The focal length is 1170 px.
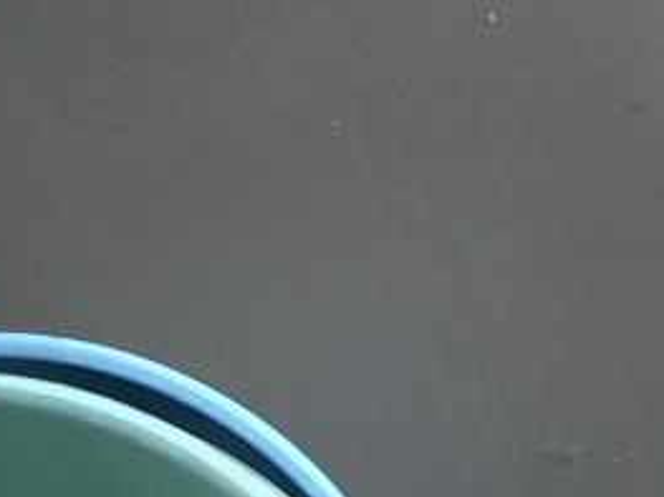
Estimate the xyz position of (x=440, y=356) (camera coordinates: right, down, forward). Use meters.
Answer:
(0.021, 0.021, 0.223)

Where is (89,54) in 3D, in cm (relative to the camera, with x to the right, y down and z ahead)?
(-4.8, -3.9, 23.5)

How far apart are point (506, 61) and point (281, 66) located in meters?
0.04

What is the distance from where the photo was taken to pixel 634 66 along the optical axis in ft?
0.71

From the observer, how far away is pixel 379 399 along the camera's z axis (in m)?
0.22

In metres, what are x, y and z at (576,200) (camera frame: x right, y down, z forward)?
(0.046, -0.009, 0.219)

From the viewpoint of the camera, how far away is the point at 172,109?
0.23 m

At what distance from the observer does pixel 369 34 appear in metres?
0.23

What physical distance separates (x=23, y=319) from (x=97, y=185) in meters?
0.03

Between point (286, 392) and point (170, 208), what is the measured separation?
43 millimetres

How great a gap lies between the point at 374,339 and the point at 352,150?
3.7cm

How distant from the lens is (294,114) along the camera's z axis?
0.23 metres

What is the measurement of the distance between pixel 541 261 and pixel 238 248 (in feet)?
0.19

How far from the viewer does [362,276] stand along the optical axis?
225 millimetres

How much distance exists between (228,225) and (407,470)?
0.193 ft

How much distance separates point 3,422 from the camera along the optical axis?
0.18 m

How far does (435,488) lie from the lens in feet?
0.73

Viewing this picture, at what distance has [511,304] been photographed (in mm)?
221
